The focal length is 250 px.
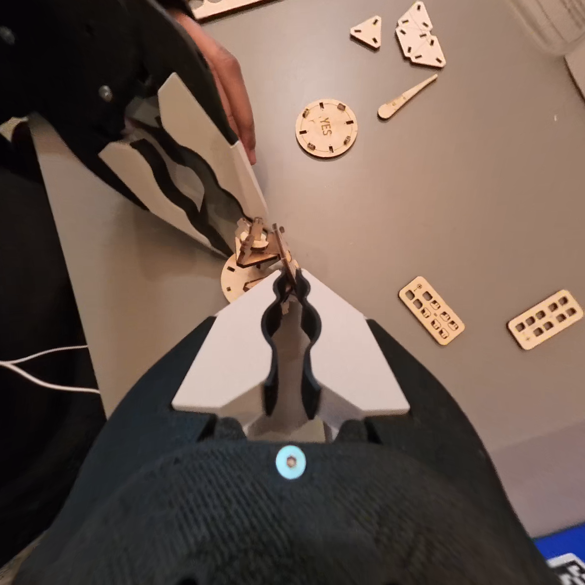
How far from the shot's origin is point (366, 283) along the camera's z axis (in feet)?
0.662

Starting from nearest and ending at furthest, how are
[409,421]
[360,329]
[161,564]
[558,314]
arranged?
[161,564] → [409,421] → [360,329] → [558,314]

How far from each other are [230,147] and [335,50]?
0.168m

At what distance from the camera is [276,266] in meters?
0.164

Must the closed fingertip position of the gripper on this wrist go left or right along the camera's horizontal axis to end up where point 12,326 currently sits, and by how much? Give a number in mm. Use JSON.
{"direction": "left", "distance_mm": 224}

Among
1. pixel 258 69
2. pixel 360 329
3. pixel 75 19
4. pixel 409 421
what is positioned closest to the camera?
pixel 409 421

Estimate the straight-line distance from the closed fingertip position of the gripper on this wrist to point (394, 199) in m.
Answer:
0.120

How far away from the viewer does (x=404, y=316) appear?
7.81 inches

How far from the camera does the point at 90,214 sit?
0.215 m

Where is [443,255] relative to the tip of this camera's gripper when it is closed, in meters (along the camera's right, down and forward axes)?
(0.123, -0.016, 0.048)

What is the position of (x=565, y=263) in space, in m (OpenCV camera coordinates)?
(0.219, -0.023, 0.196)

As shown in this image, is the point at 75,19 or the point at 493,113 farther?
the point at 493,113

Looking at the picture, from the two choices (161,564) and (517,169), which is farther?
(517,169)

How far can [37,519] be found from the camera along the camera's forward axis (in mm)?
270

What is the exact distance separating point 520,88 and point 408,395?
0.295m

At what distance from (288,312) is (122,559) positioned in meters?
0.167

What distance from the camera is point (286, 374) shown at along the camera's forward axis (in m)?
0.198

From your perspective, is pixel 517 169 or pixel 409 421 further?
pixel 517 169

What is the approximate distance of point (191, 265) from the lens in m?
0.208

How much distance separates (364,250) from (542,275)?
142 millimetres

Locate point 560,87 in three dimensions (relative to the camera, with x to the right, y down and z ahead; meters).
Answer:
(0.227, -0.173, 0.207)

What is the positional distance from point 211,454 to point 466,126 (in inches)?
11.30

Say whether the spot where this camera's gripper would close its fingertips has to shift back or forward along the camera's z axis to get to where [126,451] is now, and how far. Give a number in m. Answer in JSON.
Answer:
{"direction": "back", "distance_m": 0.098}

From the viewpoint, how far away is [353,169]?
0.688 ft

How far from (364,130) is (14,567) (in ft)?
3.211

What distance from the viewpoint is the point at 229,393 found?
67mm

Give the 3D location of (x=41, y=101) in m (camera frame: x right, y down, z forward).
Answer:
(-0.134, -0.102, 0.131)
